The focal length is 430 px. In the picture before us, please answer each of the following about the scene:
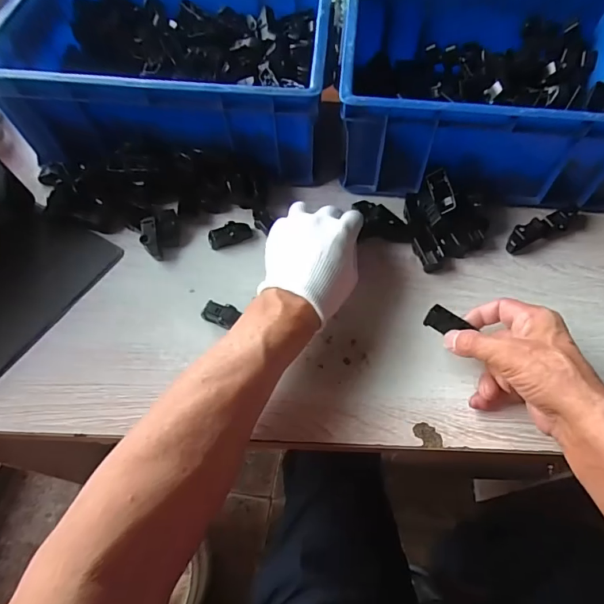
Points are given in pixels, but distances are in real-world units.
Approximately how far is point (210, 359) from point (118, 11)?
0.50m

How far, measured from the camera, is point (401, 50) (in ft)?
1.89

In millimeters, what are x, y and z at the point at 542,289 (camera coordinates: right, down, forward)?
(257, -13, 433)

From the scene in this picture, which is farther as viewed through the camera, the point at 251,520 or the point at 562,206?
the point at 251,520

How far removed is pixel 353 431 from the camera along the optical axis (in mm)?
371

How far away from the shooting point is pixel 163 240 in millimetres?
470

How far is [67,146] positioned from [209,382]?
1.188 ft

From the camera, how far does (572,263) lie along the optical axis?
1.470 feet

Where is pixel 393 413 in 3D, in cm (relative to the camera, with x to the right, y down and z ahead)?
(8.4, 10.1, 37.8)

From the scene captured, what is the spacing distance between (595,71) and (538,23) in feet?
0.31

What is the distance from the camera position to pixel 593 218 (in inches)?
18.70

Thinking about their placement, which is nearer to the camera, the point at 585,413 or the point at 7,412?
the point at 585,413

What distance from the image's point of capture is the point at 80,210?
478mm

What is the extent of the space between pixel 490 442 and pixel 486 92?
0.41 metres

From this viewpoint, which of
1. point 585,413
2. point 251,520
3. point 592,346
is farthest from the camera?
point 251,520

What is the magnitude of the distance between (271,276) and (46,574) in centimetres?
25.4

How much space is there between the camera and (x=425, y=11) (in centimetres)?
54.4

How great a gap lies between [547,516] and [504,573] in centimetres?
12.9

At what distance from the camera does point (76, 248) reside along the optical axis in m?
0.48

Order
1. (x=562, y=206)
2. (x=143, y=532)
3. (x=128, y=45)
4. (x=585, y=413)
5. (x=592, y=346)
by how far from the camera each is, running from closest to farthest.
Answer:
(x=143, y=532) → (x=585, y=413) → (x=592, y=346) → (x=562, y=206) → (x=128, y=45)

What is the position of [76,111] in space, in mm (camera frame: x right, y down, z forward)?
(-227, -194, 456)

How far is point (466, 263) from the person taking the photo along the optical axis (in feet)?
1.49
